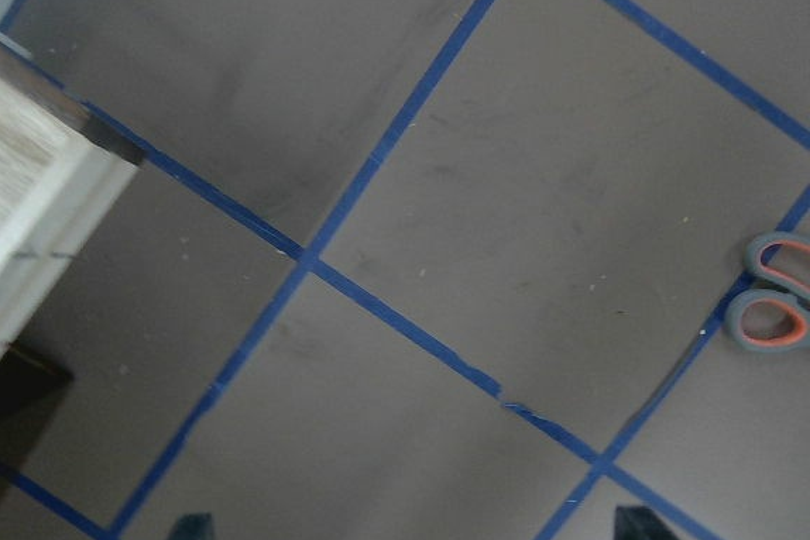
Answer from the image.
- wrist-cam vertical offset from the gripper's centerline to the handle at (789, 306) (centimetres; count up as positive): 2.0
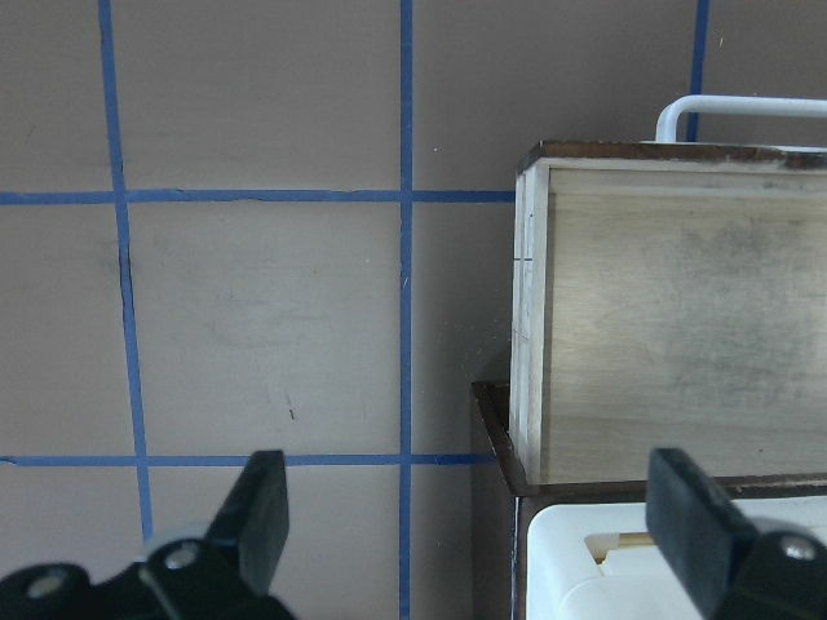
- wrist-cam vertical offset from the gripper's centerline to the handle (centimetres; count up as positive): 11.7
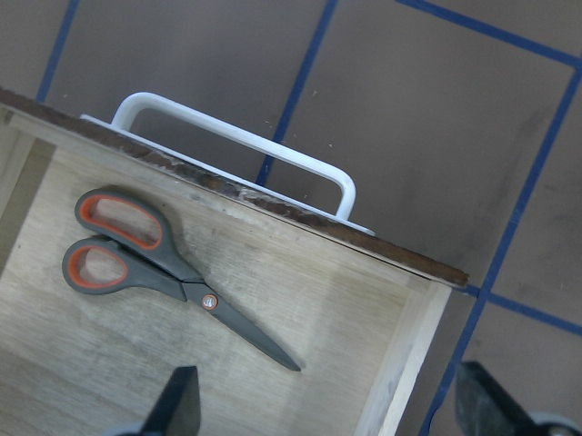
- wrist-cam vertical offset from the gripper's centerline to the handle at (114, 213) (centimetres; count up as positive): 4.6
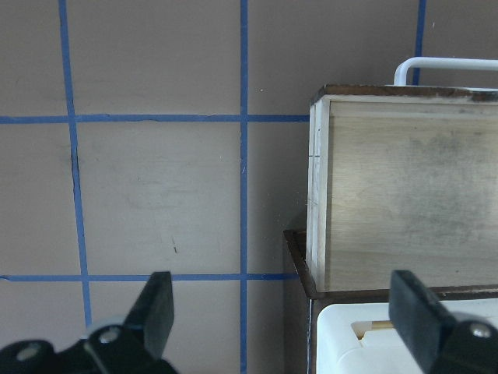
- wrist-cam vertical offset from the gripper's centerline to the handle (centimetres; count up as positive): 11.7
